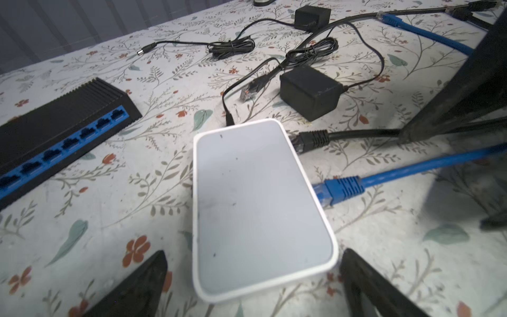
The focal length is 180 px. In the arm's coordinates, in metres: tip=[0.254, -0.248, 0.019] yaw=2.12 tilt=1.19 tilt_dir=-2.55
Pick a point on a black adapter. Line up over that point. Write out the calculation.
Black adapter: pixel (310, 91)
Spot straight below the gripper: (252, 261)
Gap right in the image ~ 0.054 m
Gap up in the image ~ 0.121 m
Image right, in the arm's axes = (cos(yaw), sin(yaw)) = (cos(2.12), sin(2.12)) = (-0.522, 0.853)
Image up, in the arm's axes = (-sin(yaw), cos(yaw)) = (-0.853, -0.522)
Move = gap right * image right + gap up * image up = 0.054 * (-0.522, 0.853) + 0.121 * (-0.853, -0.522) = (-0.131, -0.017) m
Goal = tip + move = (0.254, -0.248) + (-0.131, -0.017) = (0.123, -0.265) m
Distance to move = sqrt((-0.131)**2 + (-0.017)**2) = 0.132 m
Lined up to begin with (within 0.02 m)? 0.132 >= 0.02, so no
